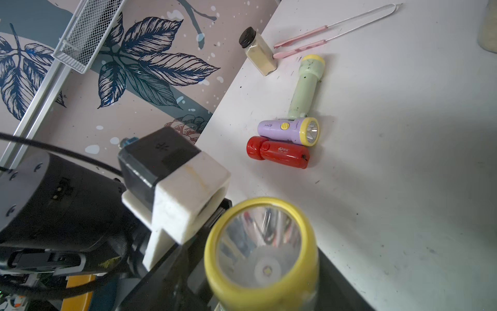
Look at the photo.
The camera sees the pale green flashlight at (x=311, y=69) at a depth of 12.6 inches.
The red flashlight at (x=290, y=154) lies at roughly 11.4 inches from the camera.
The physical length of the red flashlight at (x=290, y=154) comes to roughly 4.8 inches.
